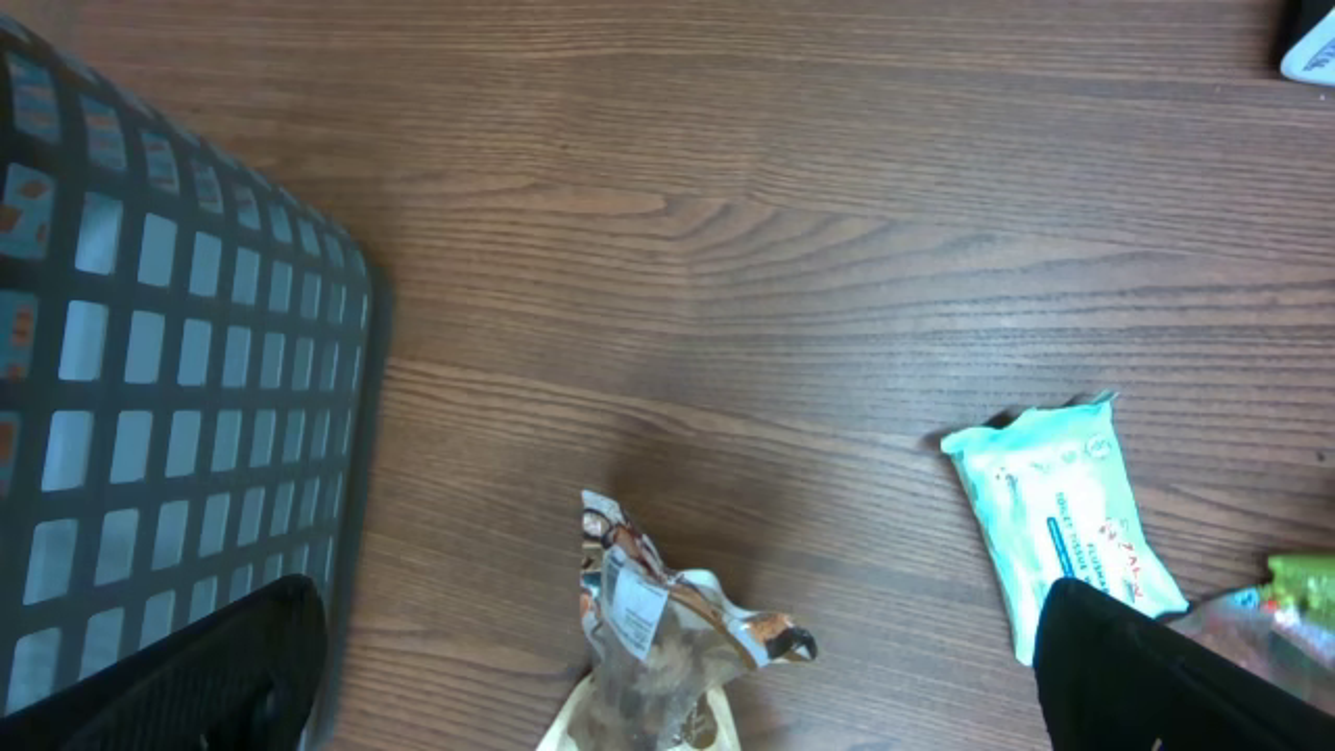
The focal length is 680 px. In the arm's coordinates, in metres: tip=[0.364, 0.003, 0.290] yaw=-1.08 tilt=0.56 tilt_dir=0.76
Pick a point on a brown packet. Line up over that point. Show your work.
Brown packet: pixel (689, 660)
Where the gripper would land: (753, 482)
Offset right in the picture ~ -0.025 m
Offset up in the picture ~ -0.076 m
Picture right, in the arm's axes = (cos(yaw), sin(yaw)) = (cos(-1.08), sin(-1.08)) = (0.471, -0.882)
Picture up, in the arm's axes = (-sin(yaw), cos(yaw)) = (0.882, 0.471)
Move = offset right * picture right + offset up * picture up = -0.025 * (0.471, -0.882) + (-0.076) * (0.882, 0.471) = (-0.079, -0.014) m
Target = tip + move = (0.364, 0.003) + (-0.079, -0.014) = (0.285, -0.011) m
Distance to move = sqrt((-0.079)**2 + (-0.014)**2) = 0.080 m
Lined up already (within 0.02 m)? 0.080 >= 0.02, so no
